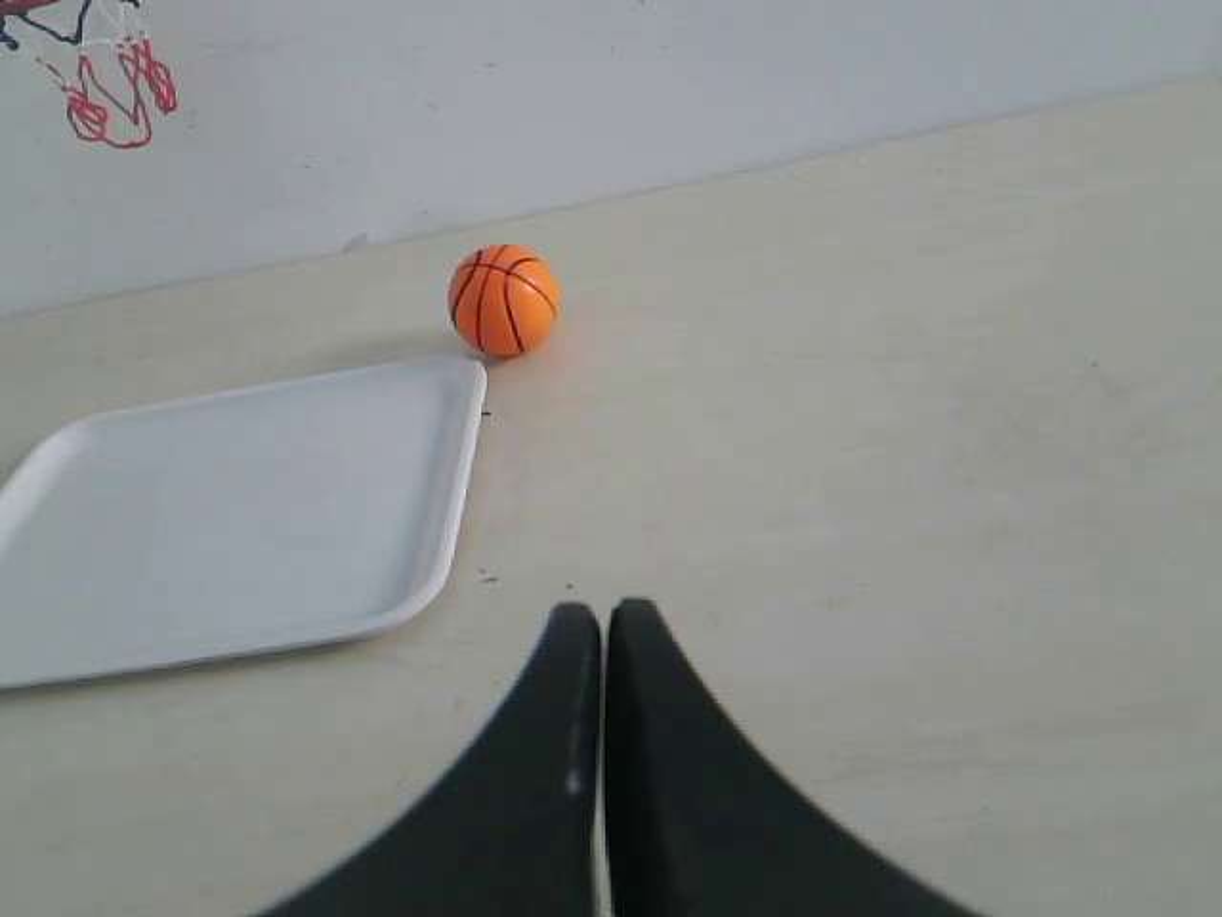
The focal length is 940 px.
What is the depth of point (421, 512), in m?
0.427
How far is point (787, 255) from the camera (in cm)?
55.4
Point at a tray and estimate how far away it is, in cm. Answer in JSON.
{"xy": [115, 633], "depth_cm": 40.6}
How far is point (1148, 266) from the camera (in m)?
0.464
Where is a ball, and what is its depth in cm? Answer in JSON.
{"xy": [506, 298], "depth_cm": 49.9}
